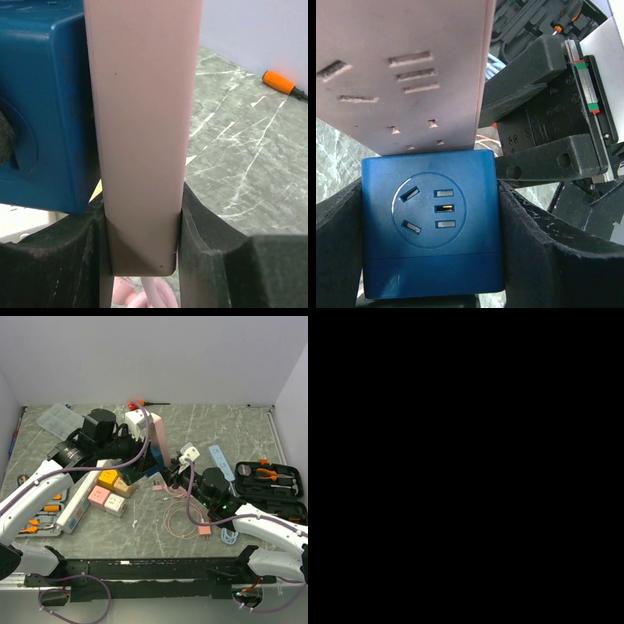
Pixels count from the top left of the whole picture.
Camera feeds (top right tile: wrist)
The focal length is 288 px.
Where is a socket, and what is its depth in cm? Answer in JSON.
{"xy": [332, 48], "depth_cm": 5.6}
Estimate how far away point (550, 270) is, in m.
0.07
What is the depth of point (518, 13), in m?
0.54
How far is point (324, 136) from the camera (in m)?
0.42
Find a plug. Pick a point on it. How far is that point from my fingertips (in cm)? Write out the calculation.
Where the fingertips would meet: at (435, 184), depth ≈ 14.9 cm
Plug: at (431, 248), depth ≈ 11.5 cm
Ahead = object depth - fingertip depth = 11.5 - 14.9 = -3.4 cm
Right of the fingertips ≈ 0.0 cm
Down from the fingertips ≈ 2.2 cm
Distance = √(ahead² + right² + down²) = √((-3.4)² + 0.0² + 2.2²) = 4.0 cm
